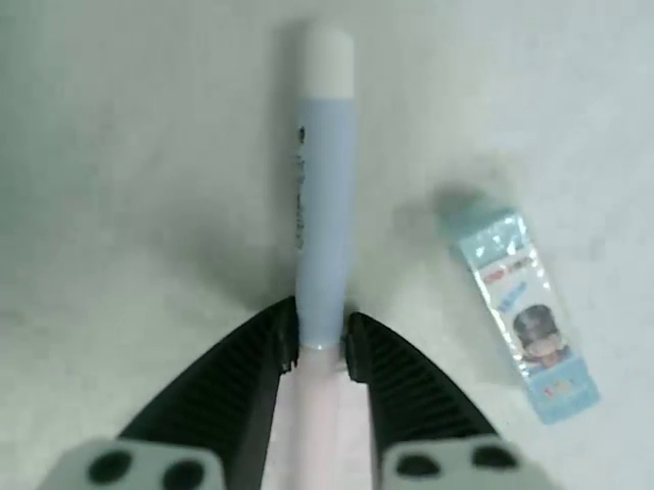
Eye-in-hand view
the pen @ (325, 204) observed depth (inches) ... 5
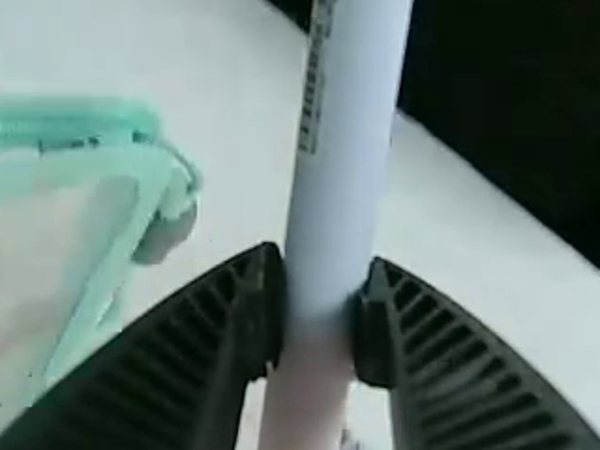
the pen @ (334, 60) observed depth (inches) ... 5
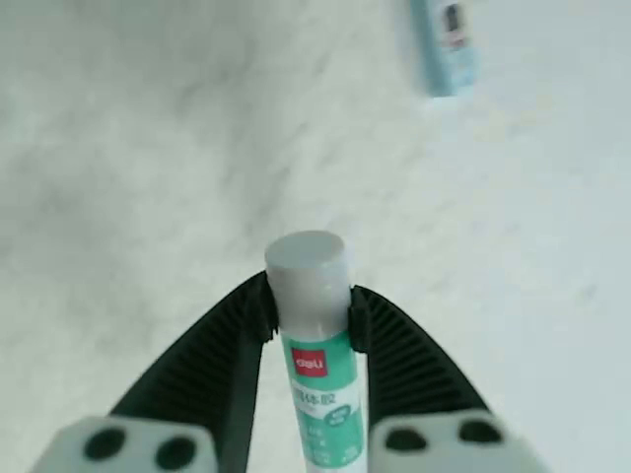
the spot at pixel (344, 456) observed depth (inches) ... 6
